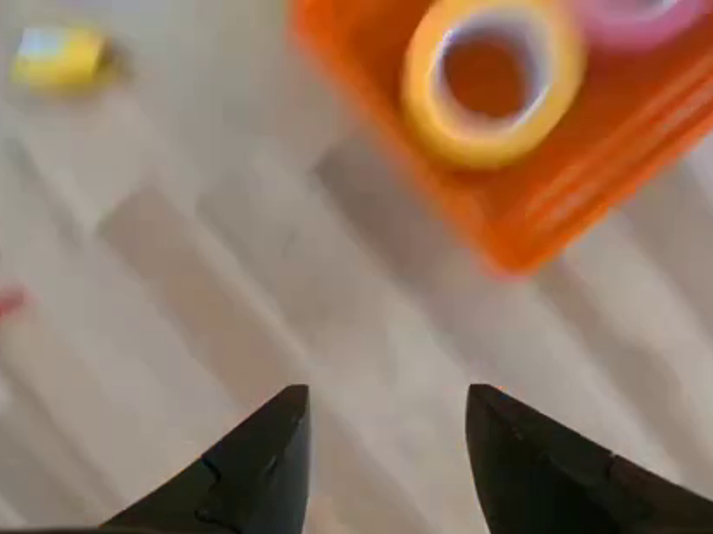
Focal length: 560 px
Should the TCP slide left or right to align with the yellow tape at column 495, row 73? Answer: right
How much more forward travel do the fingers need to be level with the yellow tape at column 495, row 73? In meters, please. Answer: 0.14
